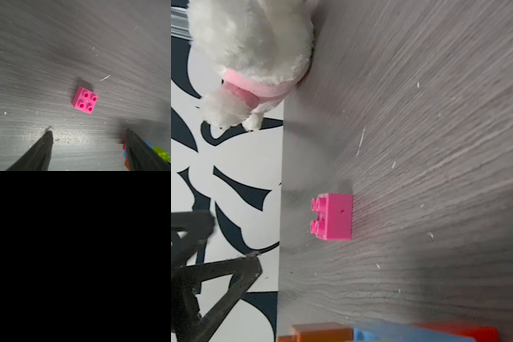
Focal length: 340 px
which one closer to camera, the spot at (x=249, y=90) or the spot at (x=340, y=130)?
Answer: The spot at (x=340, y=130).
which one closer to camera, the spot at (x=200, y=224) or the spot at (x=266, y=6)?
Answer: The spot at (x=200, y=224).
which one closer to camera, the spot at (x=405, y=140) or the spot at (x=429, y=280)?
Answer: The spot at (x=429, y=280).
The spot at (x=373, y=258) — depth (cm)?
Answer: ~20.7 cm.
